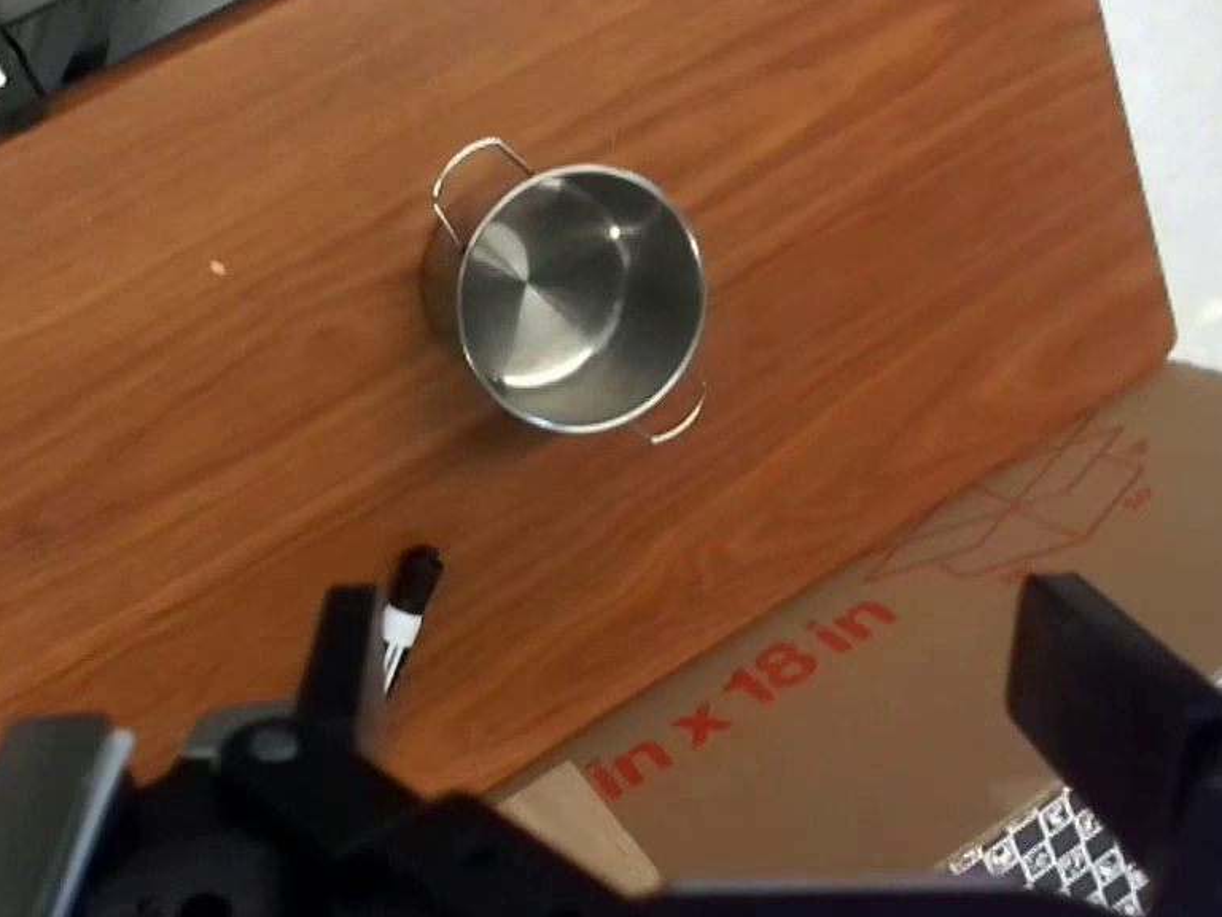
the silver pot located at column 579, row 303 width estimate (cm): 9.6
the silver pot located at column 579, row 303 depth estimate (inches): 18.3
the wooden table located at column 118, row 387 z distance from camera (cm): 43.1
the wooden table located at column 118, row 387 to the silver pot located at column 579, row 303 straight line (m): 0.179
